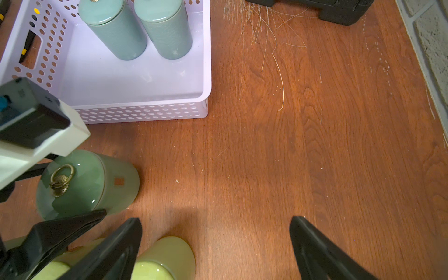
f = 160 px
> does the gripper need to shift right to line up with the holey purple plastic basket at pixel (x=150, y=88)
Nope.
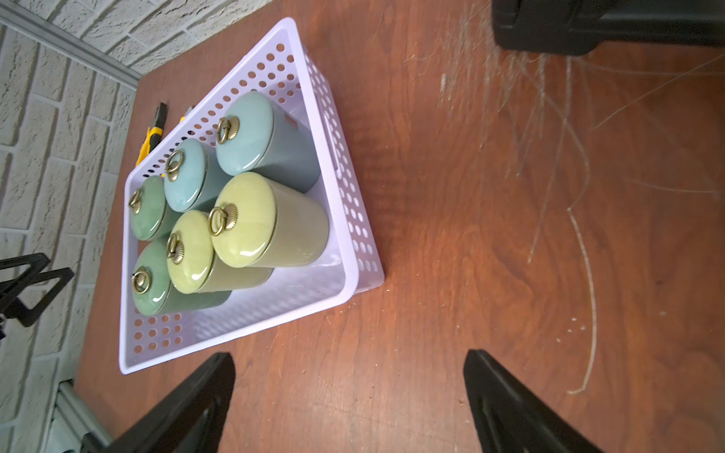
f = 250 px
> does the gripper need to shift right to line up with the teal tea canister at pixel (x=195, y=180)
Nope.
